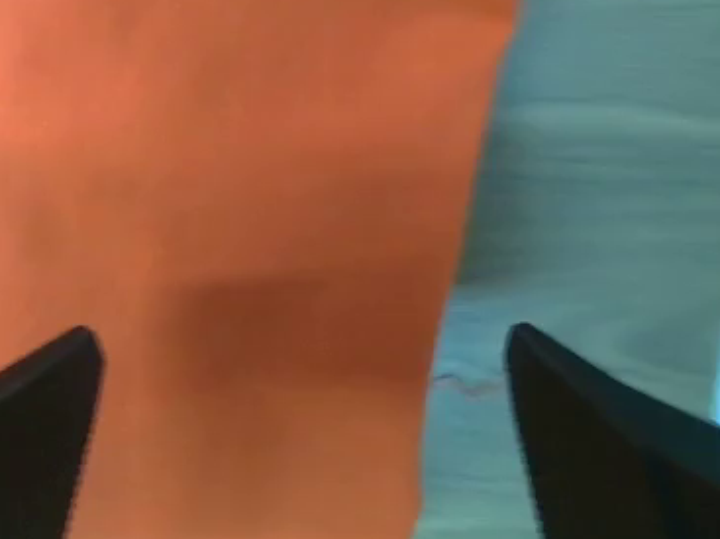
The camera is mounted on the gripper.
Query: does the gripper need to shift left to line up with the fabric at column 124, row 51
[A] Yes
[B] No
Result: [A]
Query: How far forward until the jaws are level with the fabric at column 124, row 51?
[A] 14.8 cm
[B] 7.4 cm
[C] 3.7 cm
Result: [B]
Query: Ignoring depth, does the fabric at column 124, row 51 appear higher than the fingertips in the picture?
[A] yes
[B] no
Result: [A]
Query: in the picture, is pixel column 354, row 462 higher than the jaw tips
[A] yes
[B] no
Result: [B]
